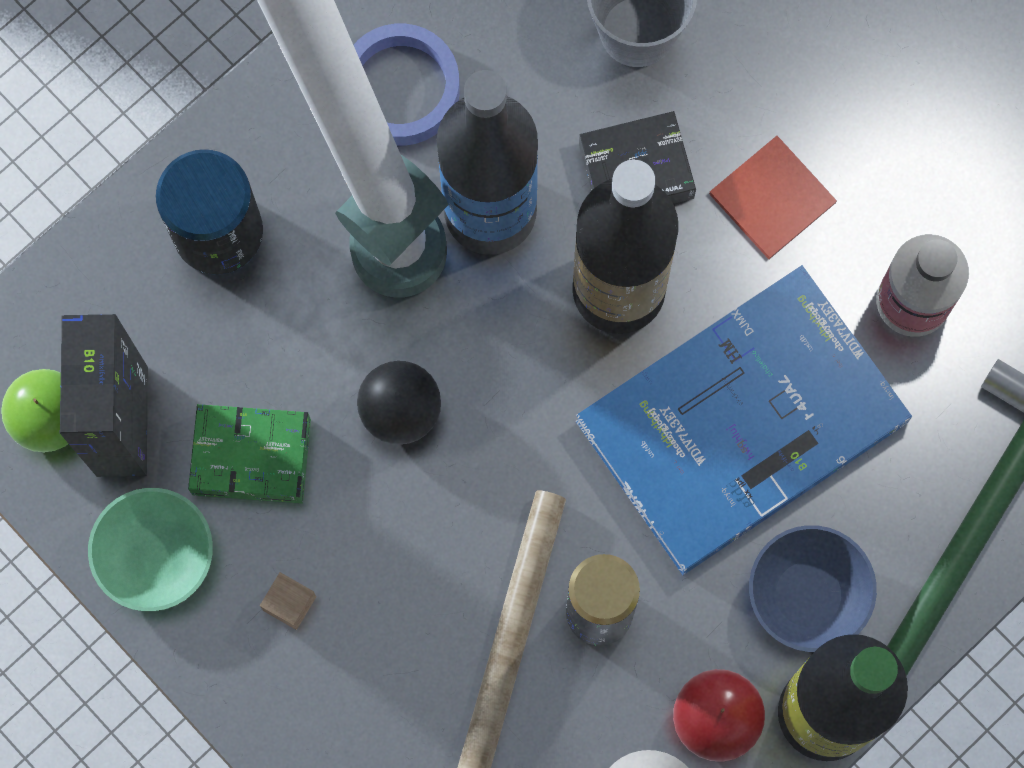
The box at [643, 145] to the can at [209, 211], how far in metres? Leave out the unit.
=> 0.36
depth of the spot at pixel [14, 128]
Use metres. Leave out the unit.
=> 2.98
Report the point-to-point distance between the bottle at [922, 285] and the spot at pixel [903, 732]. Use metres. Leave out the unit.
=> 0.90
